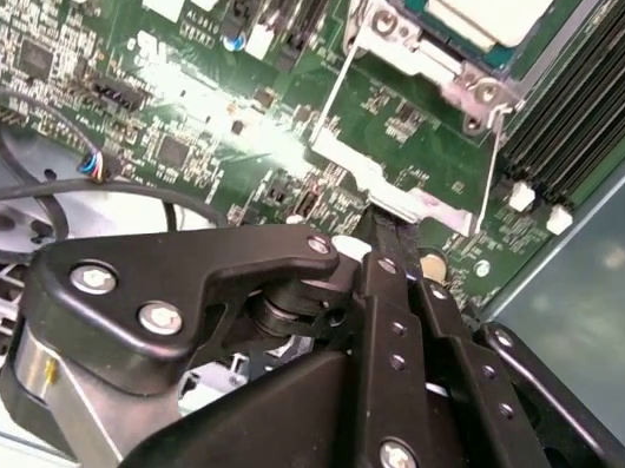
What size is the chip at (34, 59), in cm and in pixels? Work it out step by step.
Physical size: about 1.2 cm
Edges: (19, 55), (52, 65)
Size in pixels = sqrt((52 - 19)^2 + (65 - 55)^2) = 34 px
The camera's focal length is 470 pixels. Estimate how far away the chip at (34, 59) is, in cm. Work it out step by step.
Distance = focal length * physical size / size in pixels = 470 * 1.2 / 34 = 16.6 cm
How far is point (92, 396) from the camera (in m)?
0.07
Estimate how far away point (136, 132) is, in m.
0.19
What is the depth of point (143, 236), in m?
0.09
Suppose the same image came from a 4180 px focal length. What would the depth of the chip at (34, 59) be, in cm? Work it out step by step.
Distance = focal length * physical size / size in pixels = 4180 * 1.2 / 34 = 147.5 cm
